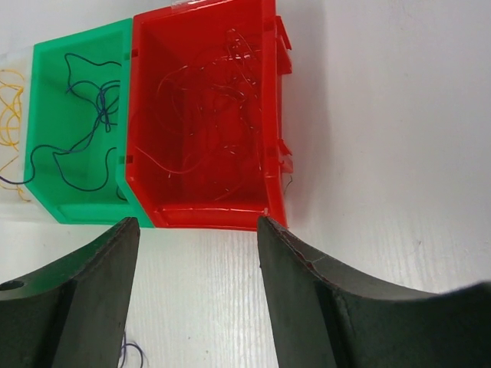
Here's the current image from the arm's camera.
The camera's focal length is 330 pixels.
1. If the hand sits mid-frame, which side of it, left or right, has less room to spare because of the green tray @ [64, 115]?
left
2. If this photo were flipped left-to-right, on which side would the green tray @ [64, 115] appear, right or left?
right
